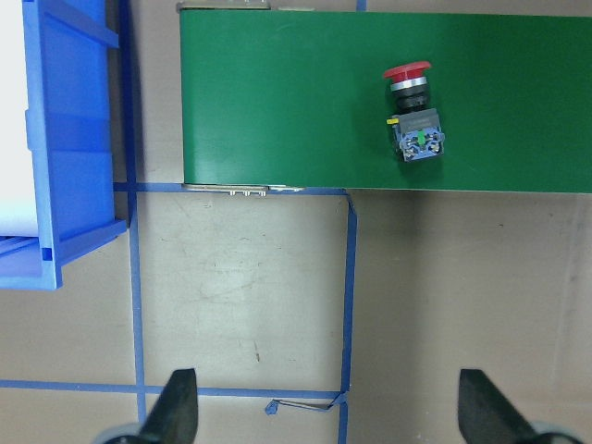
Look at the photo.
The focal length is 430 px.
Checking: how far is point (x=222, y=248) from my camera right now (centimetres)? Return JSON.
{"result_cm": 47.5}
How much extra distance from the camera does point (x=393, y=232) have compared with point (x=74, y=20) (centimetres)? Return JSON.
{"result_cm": 11.2}
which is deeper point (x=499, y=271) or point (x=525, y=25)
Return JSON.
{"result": "point (x=499, y=271)"}
